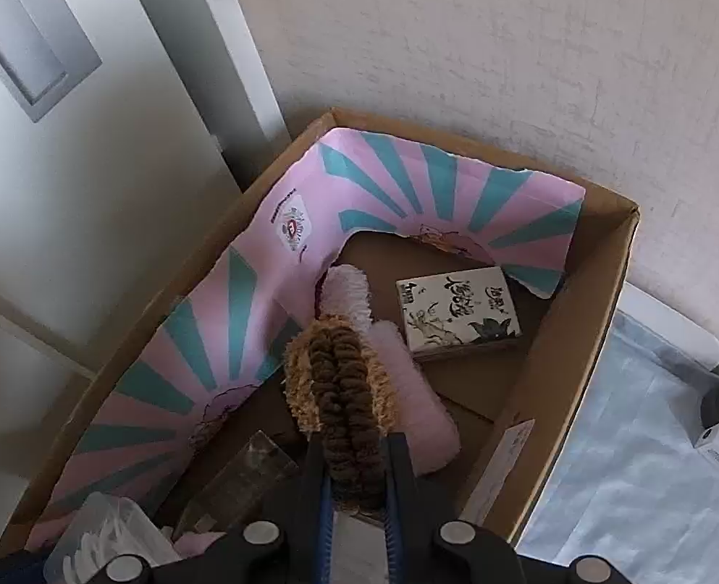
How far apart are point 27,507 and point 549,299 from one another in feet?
0.994

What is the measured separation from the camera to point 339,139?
0.232 metres

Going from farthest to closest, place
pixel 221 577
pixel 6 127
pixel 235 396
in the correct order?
pixel 235 396
pixel 6 127
pixel 221 577

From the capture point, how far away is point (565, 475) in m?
0.190

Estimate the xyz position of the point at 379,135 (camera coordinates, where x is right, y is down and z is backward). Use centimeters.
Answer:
(1.0, -8.1, -22.1)

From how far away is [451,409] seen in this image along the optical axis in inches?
8.80

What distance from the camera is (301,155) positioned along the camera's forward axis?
0.748 feet

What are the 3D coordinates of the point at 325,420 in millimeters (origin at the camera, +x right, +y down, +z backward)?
(-8, 31, -106)

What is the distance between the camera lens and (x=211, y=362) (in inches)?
8.41

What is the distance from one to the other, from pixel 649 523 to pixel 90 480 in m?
0.278

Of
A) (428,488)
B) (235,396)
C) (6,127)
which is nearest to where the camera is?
(428,488)

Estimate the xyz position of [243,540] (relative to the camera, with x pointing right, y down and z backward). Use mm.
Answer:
(-21, 45, -70)

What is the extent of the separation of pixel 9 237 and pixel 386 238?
0.729 ft

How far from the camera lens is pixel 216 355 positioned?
0.703 ft

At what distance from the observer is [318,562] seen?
69 millimetres

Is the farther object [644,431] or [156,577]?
[644,431]

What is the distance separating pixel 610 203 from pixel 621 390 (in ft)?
0.321

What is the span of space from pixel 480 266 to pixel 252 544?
0.708 feet

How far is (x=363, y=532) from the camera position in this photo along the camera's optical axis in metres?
0.183

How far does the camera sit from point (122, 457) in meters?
0.187

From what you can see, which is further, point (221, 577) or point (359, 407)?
point (359, 407)

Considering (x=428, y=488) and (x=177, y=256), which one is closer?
(x=428, y=488)

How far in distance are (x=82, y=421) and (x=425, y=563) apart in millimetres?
175
